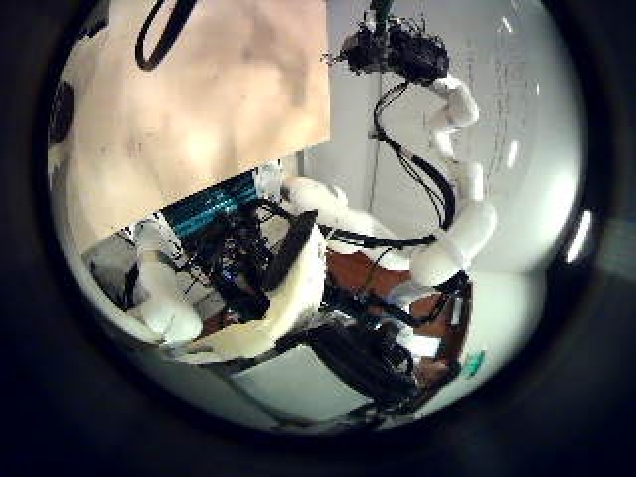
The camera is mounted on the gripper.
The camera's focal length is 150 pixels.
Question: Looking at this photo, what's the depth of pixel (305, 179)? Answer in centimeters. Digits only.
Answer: 46.5

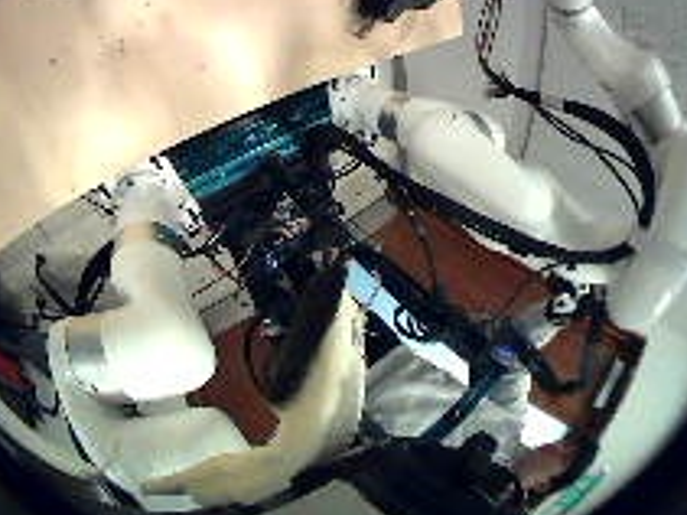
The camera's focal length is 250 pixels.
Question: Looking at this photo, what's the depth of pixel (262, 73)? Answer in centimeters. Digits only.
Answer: 27.9

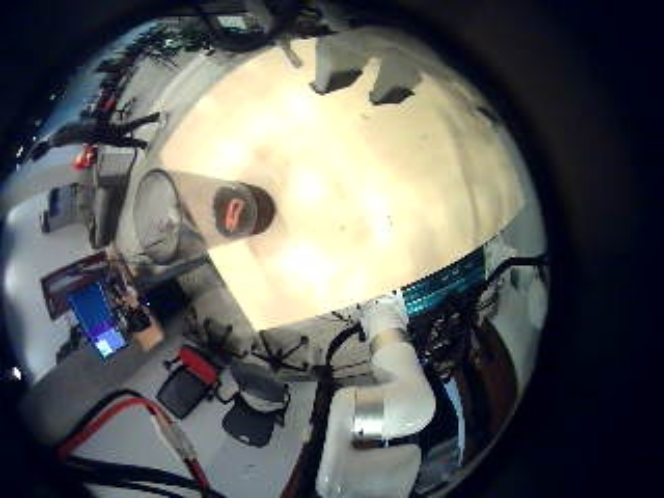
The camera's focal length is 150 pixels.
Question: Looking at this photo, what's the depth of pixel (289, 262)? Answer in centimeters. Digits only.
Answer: 38.2

